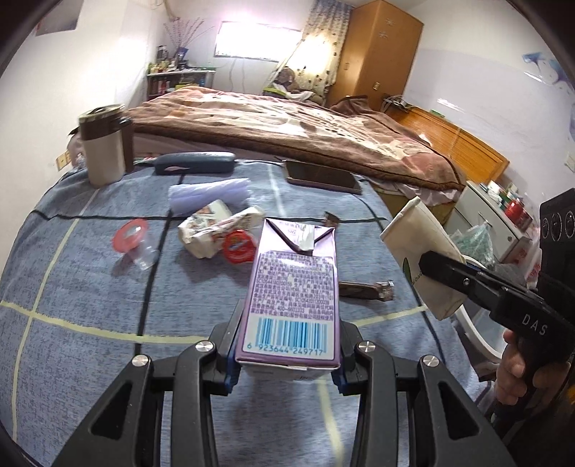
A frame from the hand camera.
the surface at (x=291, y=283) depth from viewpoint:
0.087 metres
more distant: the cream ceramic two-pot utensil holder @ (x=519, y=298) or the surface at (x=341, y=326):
no cream ceramic two-pot utensil holder visible
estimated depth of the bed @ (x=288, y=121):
0.966 metres
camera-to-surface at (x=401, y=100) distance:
1.508 metres
